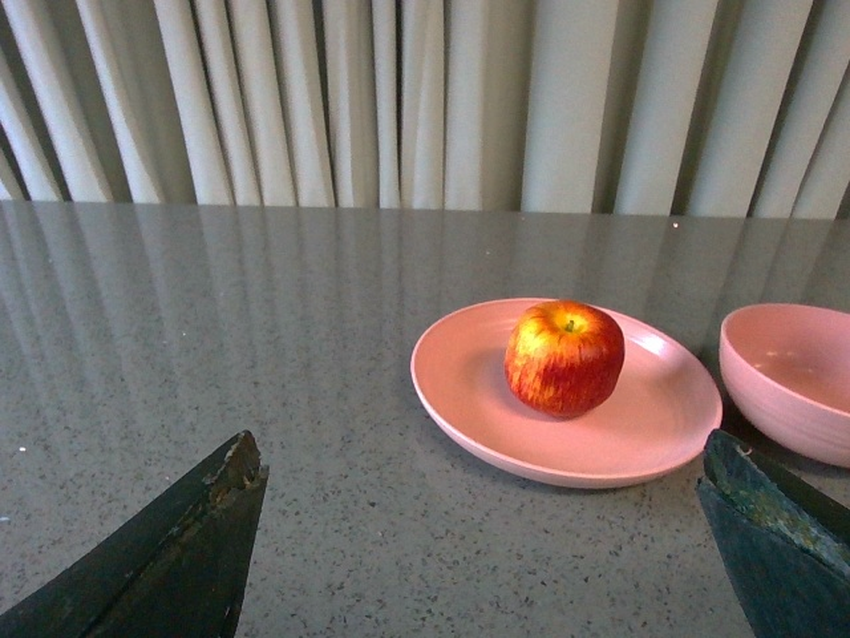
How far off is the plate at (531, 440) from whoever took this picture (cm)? 31.9 centimetres
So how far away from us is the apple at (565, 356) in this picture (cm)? 30.2 centimetres
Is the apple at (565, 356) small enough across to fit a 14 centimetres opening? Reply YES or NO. YES
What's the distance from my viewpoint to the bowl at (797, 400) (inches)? 10.9 inches
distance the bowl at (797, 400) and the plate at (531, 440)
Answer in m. 0.141 metres
